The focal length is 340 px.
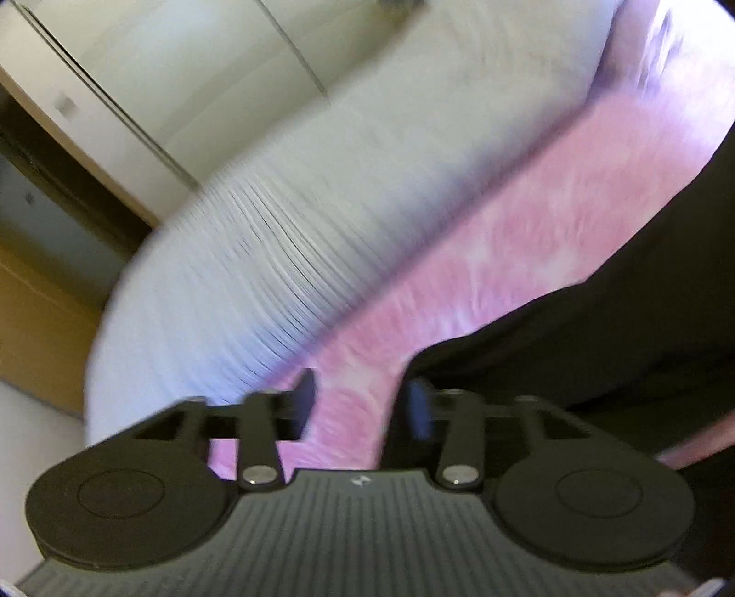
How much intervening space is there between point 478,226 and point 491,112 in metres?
0.223

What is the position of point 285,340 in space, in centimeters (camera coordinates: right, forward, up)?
(-11.8, 51.1, -5.9)

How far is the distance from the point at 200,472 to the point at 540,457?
0.229 feet

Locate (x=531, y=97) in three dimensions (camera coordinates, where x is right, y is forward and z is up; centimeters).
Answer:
(31.3, 49.9, 37.9)

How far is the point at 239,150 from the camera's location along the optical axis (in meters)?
1.494

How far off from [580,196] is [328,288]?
1.363 ft

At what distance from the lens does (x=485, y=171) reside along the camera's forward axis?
1.720 feet

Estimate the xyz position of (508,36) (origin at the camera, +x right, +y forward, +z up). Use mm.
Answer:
(299, 502, 544)

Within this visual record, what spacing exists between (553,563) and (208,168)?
1.763 metres

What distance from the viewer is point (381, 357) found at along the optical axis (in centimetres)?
49.2

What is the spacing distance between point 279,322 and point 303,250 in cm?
11.5

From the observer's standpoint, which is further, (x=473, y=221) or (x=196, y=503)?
(x=473, y=221)

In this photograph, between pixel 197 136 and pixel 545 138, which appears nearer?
pixel 545 138

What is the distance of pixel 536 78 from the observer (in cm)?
49.3

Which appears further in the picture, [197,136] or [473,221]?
[197,136]

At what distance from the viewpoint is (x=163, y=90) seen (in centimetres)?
109.4

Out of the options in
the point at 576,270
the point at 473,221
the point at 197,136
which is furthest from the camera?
the point at 197,136

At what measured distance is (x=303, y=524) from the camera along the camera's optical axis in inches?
1.89

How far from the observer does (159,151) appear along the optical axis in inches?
49.72

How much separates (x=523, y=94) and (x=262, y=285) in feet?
1.891

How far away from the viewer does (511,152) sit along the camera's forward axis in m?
0.517

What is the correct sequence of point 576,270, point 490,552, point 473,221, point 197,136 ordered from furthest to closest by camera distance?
point 197,136
point 473,221
point 576,270
point 490,552

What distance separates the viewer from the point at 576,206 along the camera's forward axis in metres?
0.425
